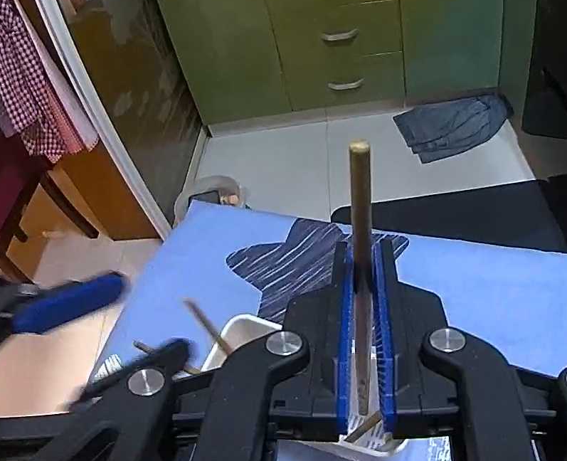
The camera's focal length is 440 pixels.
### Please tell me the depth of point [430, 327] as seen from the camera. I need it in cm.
9.2 centimetres.

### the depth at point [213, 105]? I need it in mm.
Close to 1799 millimetres.

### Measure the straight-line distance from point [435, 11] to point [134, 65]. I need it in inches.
roughly 42.5 inches

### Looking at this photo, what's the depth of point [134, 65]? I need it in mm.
Looks like 1328 millimetres.

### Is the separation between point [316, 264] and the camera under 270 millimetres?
No

